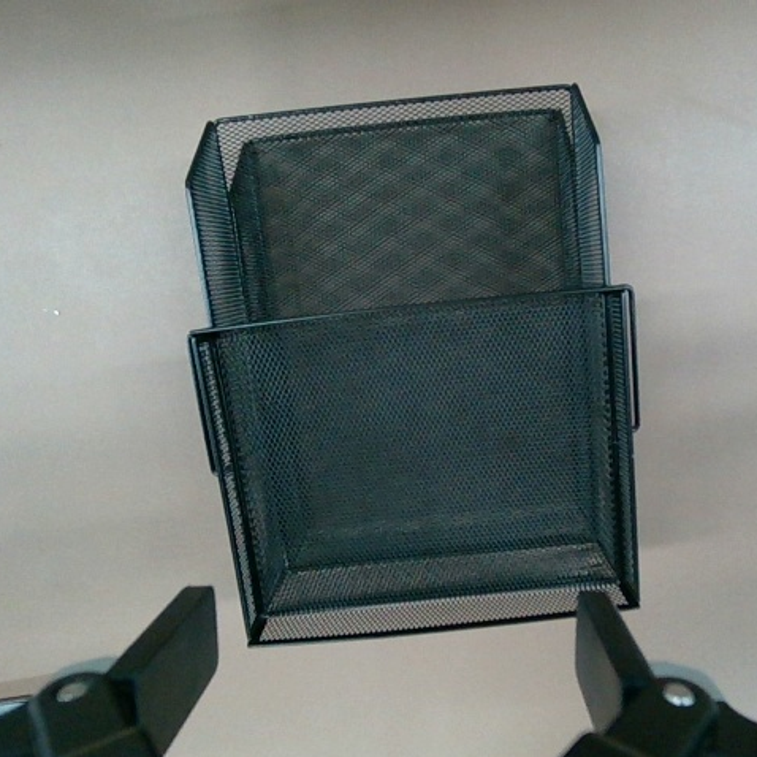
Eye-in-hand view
Find: distance between gripper tips and the basket near (423, 463). Tell me briefly. The basket near (423, 463) is located 0.337 m from the end effector's fingertips.
